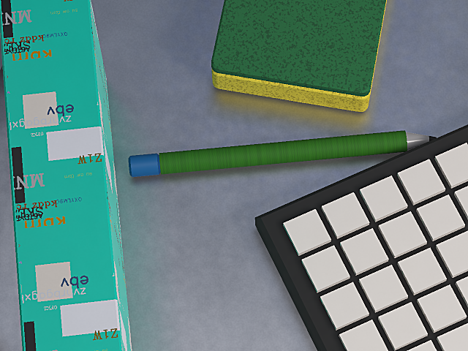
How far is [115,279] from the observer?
0.698 metres

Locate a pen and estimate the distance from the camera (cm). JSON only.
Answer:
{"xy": [274, 153], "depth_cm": 80.0}

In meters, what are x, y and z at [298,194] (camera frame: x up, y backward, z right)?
(-0.009, -0.802, 0.030)

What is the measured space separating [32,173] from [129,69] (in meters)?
0.131

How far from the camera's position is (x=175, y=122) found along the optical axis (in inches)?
32.17

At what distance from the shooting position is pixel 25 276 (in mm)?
695

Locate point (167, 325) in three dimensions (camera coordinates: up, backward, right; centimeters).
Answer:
(-6.7, -78.0, -3.0)

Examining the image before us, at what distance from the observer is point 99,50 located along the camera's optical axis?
78.8 cm

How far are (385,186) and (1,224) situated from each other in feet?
0.578

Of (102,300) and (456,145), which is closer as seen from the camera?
(102,300)

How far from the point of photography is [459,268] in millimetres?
770

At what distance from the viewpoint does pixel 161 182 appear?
0.806 m

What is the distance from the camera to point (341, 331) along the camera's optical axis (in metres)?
0.763

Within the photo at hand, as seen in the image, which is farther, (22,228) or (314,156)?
(314,156)

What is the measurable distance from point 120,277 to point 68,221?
4.8 centimetres

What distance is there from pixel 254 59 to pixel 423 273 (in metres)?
0.126

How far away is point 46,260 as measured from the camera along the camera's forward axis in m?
0.697

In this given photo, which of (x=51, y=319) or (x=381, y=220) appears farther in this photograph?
(x=381, y=220)
